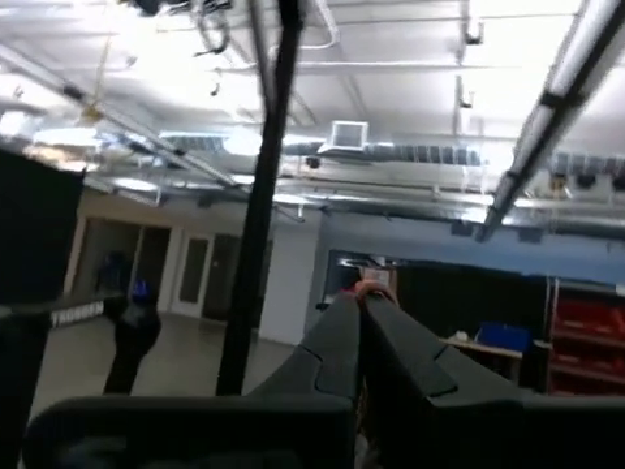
distance camera pixel (x=195, y=375)
I need it in feet. Just the number. -> 14.1
What distance is pixel (x=176, y=89) from the camera at, in feet? Just the number. -> 11.9
Report the depth value at pixel (x=93, y=272). I need it in feet. Just the number. -> 17.0
Give me the range from the camera to pixel (x=391, y=188). I need it in feet. Just the number. -> 16.1
